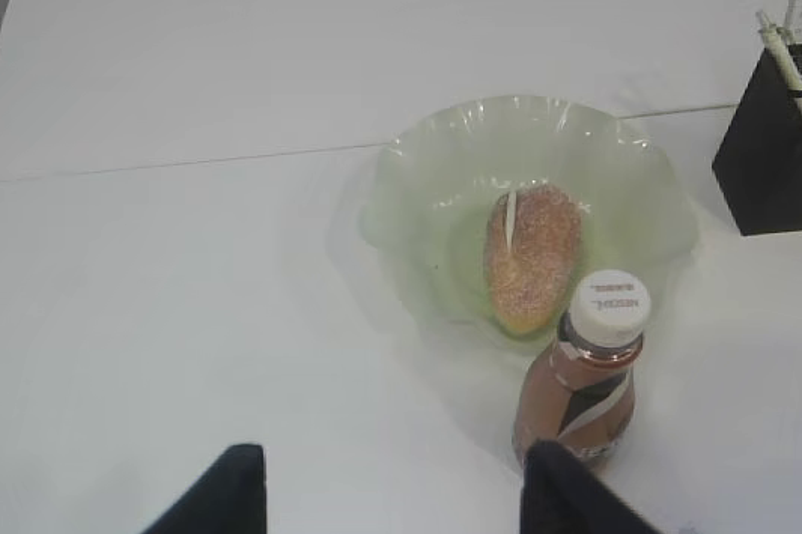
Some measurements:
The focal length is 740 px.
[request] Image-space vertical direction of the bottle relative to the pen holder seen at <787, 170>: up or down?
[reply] down
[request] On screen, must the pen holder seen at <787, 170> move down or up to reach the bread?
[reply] down
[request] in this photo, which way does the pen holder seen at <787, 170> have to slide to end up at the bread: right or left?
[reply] left
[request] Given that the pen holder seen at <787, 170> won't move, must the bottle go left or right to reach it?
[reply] right
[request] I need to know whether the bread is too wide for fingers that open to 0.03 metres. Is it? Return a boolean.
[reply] True
